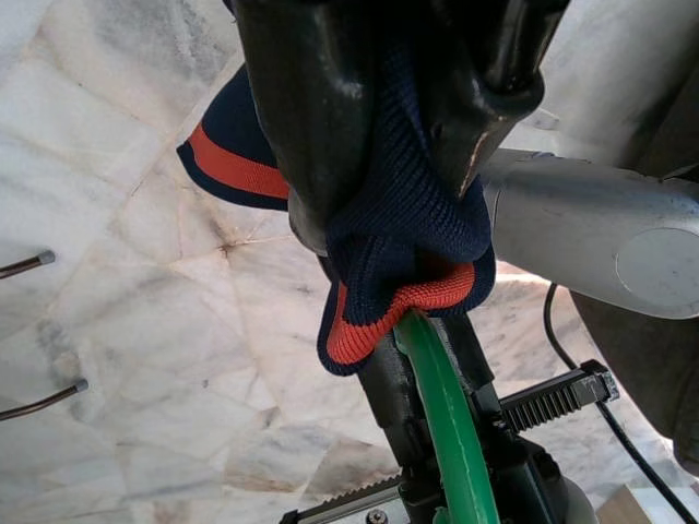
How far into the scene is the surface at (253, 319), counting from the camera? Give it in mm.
~1089 millimetres

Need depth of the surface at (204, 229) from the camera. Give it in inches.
~36.5 inches

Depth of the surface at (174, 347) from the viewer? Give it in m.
~1.104 metres

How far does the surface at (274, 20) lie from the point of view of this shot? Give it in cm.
~8.0 centimetres

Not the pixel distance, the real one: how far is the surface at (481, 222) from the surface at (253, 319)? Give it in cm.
~106.1 centimetres

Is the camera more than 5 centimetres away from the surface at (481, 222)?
Yep

